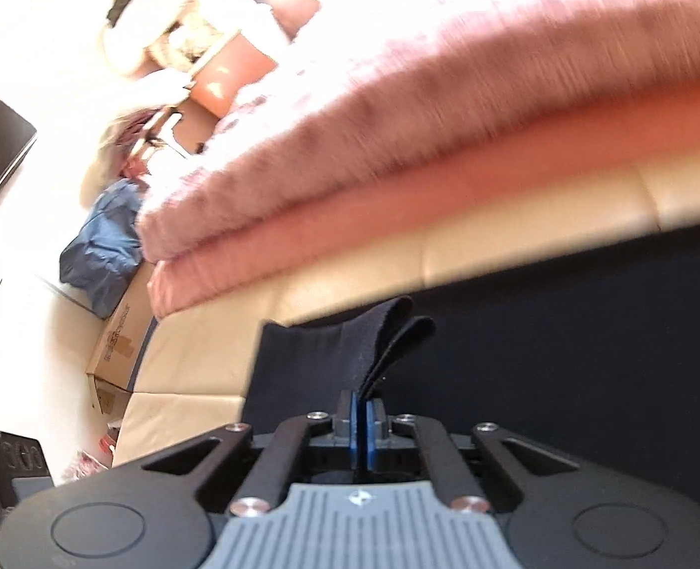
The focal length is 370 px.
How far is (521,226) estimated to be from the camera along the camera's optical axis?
0.276 m

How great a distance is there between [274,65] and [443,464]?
1906mm

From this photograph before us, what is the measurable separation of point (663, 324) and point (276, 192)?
413 mm

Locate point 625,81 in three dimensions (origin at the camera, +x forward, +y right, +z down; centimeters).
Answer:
(20.7, 21.9, -17.0)

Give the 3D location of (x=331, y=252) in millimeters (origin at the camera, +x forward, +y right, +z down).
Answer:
(422, -21, -36)

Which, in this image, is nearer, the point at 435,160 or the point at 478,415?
the point at 478,415

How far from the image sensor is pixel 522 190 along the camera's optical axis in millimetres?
282

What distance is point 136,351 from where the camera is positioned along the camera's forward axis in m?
1.182

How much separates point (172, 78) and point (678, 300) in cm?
175.0

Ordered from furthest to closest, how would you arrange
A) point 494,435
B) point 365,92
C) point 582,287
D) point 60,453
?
point 60,453, point 365,92, point 582,287, point 494,435

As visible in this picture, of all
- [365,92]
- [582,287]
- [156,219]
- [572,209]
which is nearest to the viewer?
[582,287]

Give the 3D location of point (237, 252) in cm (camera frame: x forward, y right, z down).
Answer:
(51.0, -15.8, -4.6)

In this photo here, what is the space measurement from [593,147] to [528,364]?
0.613 ft

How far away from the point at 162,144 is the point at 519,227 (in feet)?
5.474

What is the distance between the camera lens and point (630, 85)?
20.7 cm

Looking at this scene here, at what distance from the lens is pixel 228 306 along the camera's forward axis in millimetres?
509

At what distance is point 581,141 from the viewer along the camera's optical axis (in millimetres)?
246

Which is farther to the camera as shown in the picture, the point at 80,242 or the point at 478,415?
the point at 80,242

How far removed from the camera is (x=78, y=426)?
1.097m

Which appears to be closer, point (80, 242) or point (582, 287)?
point (582, 287)

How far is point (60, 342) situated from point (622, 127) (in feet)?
5.448

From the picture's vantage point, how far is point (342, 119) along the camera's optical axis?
349 mm

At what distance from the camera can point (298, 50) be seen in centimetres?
109.9
